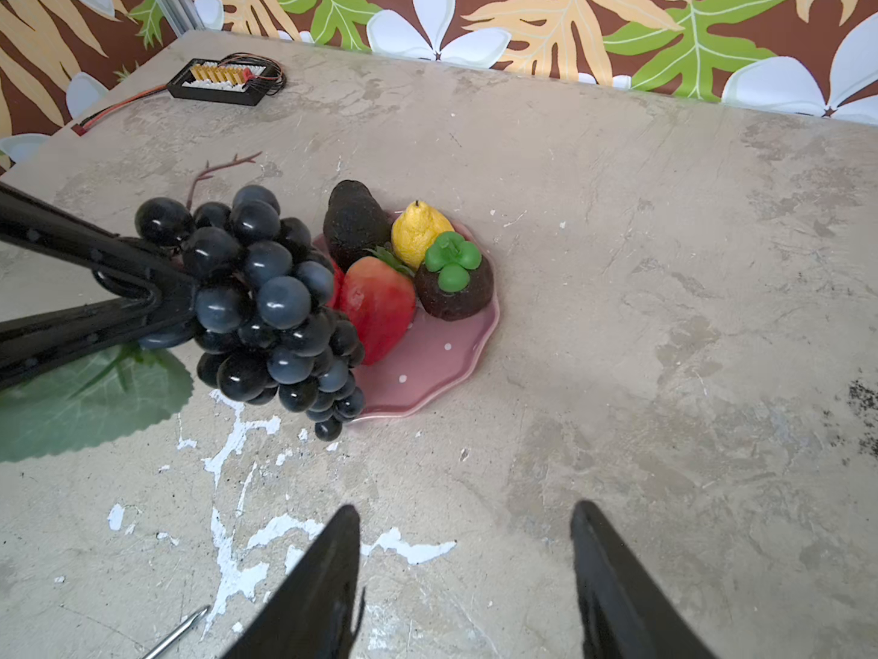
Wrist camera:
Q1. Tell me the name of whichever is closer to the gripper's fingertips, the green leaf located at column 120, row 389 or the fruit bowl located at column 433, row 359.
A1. the green leaf

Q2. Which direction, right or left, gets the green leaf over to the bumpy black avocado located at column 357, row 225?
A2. right

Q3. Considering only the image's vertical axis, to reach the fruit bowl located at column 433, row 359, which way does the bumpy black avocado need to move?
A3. down

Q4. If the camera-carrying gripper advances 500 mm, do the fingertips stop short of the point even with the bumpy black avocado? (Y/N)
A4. N

